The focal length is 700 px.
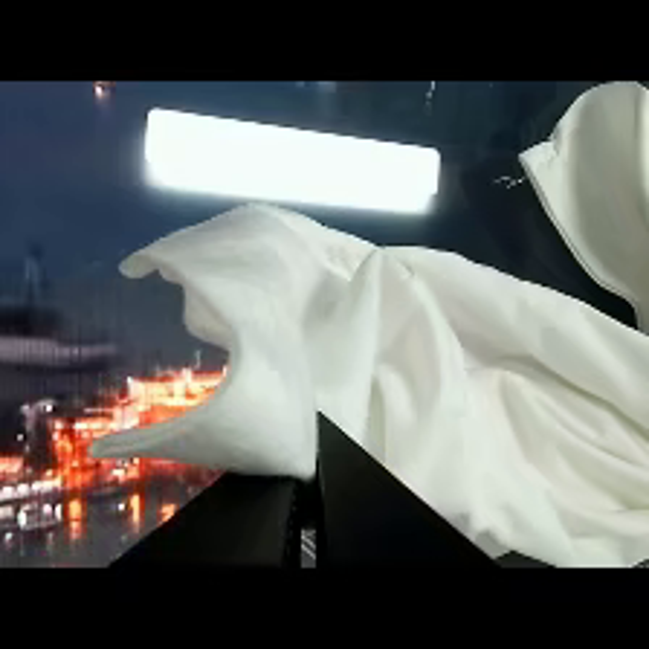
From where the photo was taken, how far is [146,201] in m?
0.29

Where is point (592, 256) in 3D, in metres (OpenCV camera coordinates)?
(0.156, -0.043, 0.375)

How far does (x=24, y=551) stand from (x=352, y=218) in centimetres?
20.5

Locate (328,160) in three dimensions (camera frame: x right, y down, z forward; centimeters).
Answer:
(1.2, -8.2, 32.5)

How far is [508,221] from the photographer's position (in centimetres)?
36.5

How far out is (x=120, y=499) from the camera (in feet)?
0.98

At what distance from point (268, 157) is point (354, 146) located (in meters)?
0.04

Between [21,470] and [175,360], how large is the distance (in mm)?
77

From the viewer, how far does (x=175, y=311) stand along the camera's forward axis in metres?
0.30

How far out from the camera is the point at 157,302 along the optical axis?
30.0cm

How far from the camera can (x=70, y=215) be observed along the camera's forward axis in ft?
0.93

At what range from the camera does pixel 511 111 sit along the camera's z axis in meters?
0.36

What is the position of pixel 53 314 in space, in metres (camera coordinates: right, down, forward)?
(-0.102, -0.009, 0.285)

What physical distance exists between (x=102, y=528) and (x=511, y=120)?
0.28 metres

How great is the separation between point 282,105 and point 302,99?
0.01 meters

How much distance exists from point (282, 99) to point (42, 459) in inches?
7.40

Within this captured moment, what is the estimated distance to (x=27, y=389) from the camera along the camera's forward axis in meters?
0.28

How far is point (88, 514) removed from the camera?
295mm
